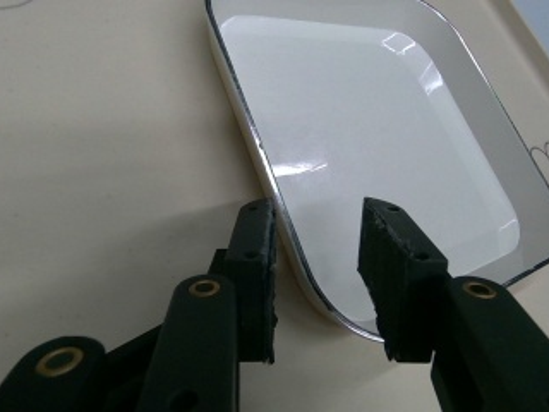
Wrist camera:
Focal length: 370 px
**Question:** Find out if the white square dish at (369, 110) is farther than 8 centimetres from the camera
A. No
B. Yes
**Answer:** B. Yes

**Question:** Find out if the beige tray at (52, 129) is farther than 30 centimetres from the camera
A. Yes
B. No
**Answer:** B. No

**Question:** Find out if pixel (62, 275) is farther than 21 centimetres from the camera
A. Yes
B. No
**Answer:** B. No

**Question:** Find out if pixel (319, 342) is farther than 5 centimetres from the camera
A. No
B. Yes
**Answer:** B. Yes

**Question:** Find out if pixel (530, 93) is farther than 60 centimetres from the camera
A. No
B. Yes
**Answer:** A. No

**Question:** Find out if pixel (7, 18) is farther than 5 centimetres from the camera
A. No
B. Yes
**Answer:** B. Yes

